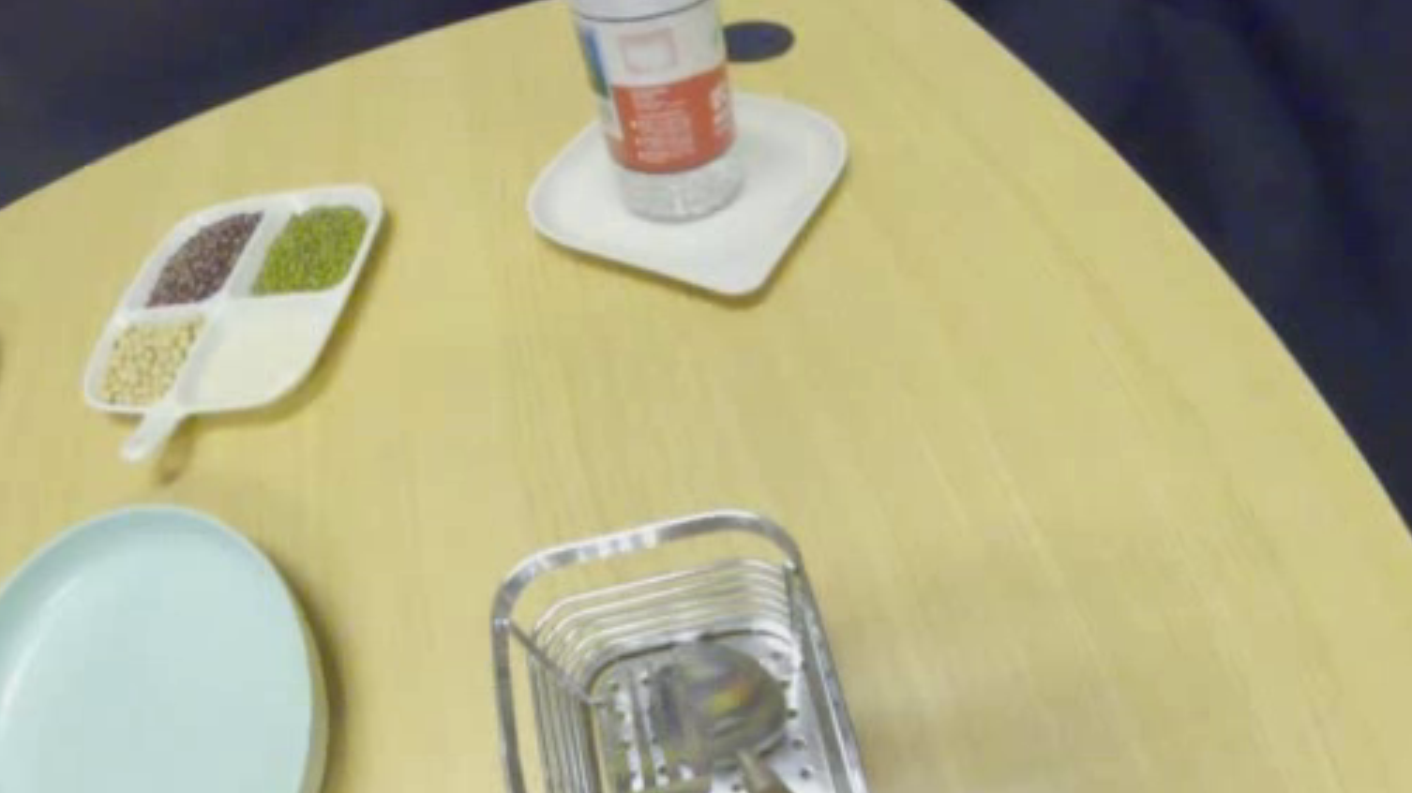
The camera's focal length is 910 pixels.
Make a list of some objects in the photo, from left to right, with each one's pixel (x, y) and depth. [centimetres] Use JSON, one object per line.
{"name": "white divided tray", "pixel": [251, 350], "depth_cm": 40.1}
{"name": "white square plate", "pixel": [791, 156], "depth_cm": 42.9}

